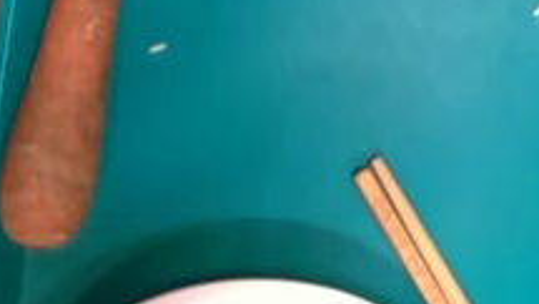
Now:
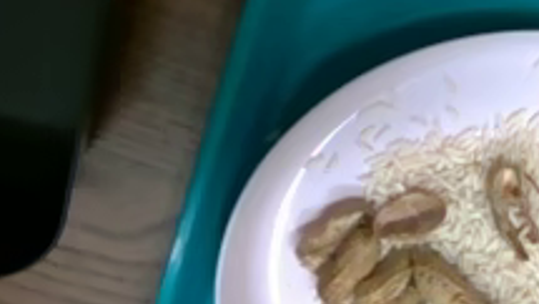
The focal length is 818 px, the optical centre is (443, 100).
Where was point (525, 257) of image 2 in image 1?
out of view
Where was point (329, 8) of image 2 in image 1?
out of view
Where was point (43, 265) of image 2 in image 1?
out of view
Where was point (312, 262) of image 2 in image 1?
out of view
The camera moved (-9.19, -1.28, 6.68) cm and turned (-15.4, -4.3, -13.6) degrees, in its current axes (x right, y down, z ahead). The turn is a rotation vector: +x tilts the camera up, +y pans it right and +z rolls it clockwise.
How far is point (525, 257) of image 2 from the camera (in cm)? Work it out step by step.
Same point in image 1: out of view, so can't triangulate
Estimated depth ≈ 24.7 cm
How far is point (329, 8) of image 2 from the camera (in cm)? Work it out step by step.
Same point in image 1: out of view, so can't triangulate
Estimated depth ≈ 23.2 cm
